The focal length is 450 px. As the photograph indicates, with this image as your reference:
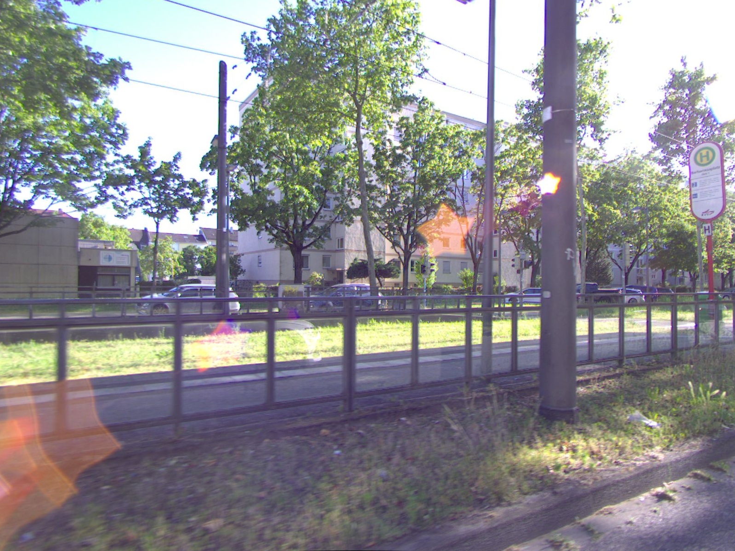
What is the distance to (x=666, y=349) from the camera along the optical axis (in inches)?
275

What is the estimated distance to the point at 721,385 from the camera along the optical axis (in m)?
5.43

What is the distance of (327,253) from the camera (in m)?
44.5

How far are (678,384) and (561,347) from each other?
2.24m

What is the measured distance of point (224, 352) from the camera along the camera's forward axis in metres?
8.03

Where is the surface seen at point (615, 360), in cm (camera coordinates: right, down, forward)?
(338, 112, 625)

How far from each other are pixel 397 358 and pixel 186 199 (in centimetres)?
2426

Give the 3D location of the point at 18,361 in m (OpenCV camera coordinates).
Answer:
(-5.58, 1.32, 7.09)

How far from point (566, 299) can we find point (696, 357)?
13.5 ft

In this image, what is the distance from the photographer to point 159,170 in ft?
83.6

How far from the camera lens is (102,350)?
8.47 m

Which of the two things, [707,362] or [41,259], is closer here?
[707,362]

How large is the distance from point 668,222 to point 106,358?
55.4 meters

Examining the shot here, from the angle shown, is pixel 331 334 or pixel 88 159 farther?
pixel 88 159

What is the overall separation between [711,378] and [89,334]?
37.8ft

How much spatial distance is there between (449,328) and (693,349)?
19.7 ft

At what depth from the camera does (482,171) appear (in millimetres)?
5146

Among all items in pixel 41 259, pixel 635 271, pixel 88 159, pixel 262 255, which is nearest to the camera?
pixel 88 159

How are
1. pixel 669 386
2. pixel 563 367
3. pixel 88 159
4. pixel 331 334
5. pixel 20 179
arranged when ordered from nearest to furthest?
pixel 563 367 → pixel 669 386 → pixel 331 334 → pixel 88 159 → pixel 20 179

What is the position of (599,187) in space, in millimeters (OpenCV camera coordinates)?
(22584, -8241, 44755)

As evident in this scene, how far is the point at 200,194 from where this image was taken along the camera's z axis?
29895mm

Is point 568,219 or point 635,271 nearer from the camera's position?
point 568,219

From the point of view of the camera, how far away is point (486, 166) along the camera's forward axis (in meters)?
5.04
